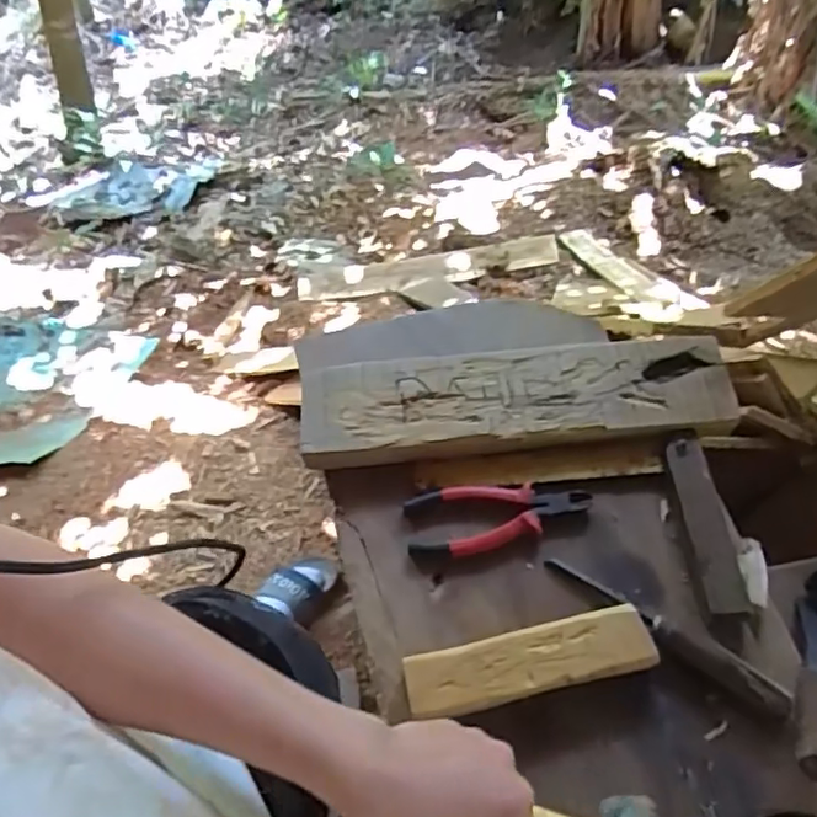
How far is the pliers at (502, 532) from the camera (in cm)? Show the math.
Edge pixels: (403, 510), (590, 506)
Physical size across the line of sight ≈ 18.8 cm
Apparent size = √((590 − 403)² + (510 − 506)²) = 187 px
Focal length ≈ 730 px
Depth = focal length × physical size / apparent size = 730 × 18.8 / 187 = 73.4 cm
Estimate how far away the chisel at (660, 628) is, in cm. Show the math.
Edge pixels: (552, 558), (790, 714)
Physical size across the line of sight ≈ 25.6 cm
Apparent size = √((790 − 552)² + (714 − 558)²) = 285 px
Depth = focal length × physical size / apparent size = 730 × 25.6 / 285 = 65.6 cm
